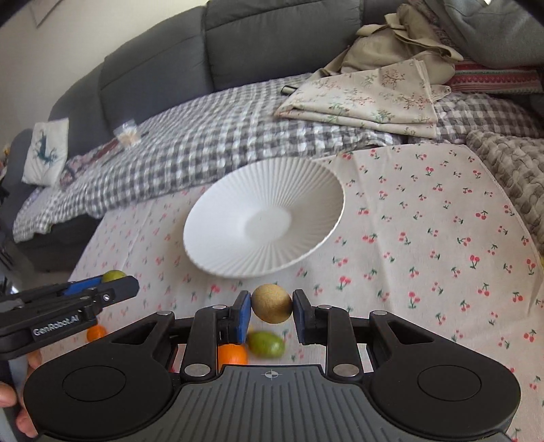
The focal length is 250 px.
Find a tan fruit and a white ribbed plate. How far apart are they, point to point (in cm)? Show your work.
Tan fruit: at (271, 301), depth ≈ 12.3 cm
White ribbed plate: at (272, 210), depth ≈ 35.7 cm
Offset across the image ≈ 6.7 cm
Depth offset = 35.7 - 12.3 = 23.4 cm
Distance = sqrt(offset across the image^2 + depth offset^2) = sqrt(6.7^2 + 23.4^2) = 24.3 cm
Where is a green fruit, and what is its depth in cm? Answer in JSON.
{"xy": [265, 344], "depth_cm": 21.5}
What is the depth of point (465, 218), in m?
0.24
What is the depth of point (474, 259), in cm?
21.1
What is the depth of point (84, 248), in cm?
71.2
